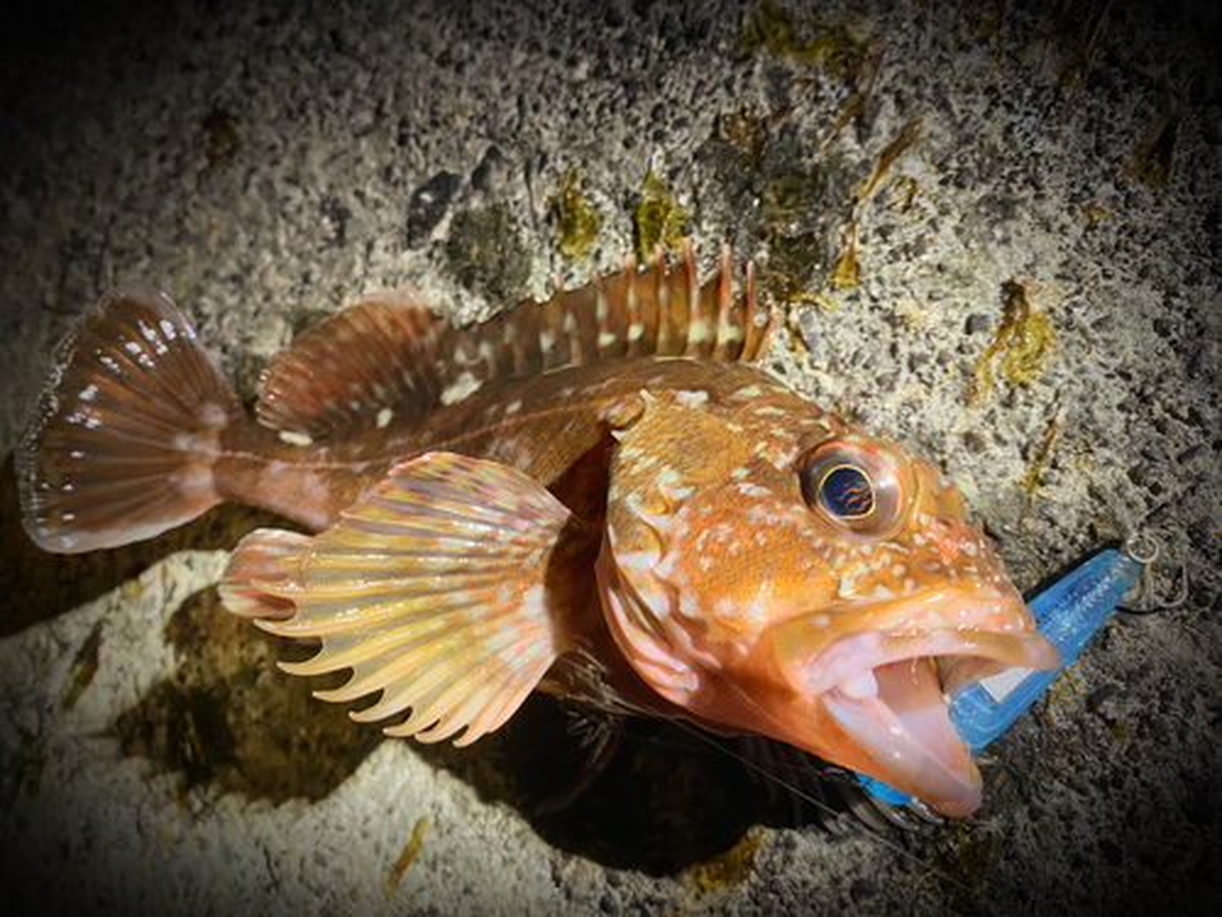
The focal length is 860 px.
how wide would u say the blue plastic lure is
Answer:
The true width of the blue plastic lure is 0.015m.
How long is the fish please?
Answer:
The actual length of the fish is close to 0.196m.
The blue plastic lure — how long is it?
Answer:
Tip to tip, the blue plastic lure measures about 0.071m.
